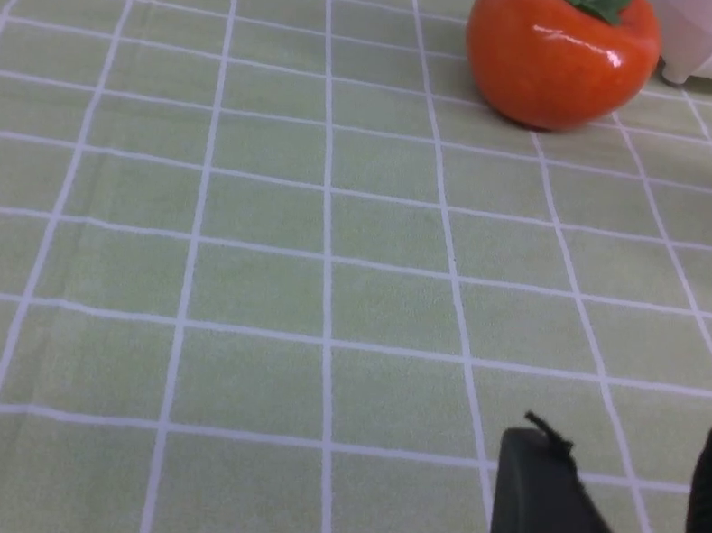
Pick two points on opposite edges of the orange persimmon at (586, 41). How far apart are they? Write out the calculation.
True size ~ 8.3 cm
Edges: (467, 51), (659, 36)
Size in the image = sqrt((659 - 467)**2 + (51 - 36)**2) = 193 px
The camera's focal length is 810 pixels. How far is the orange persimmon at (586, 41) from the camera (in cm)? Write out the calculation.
Distance = focal length * true size / size in the image = 810 * 8.3 / 193 = 34.8 cm
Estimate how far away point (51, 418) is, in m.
0.23
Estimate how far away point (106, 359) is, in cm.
24.8
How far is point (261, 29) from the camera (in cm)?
39.5
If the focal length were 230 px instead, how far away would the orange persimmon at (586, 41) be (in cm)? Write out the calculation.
Distance = focal length * true size / size in the image = 230 * 8.3 / 193 = 9.9 cm
